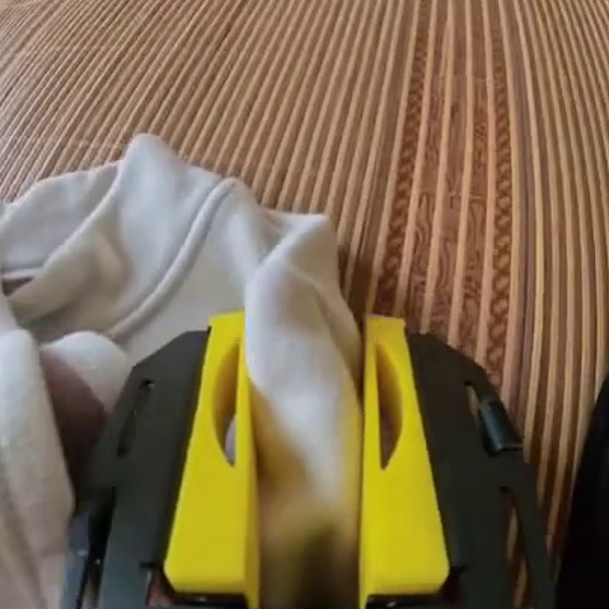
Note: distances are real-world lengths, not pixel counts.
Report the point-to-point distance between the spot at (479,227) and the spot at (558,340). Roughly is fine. Around 76mm, point to point.
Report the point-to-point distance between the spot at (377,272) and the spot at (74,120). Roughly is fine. Around 245mm, point to point.
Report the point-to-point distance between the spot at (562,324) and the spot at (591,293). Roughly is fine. Around 29mm, point to point.
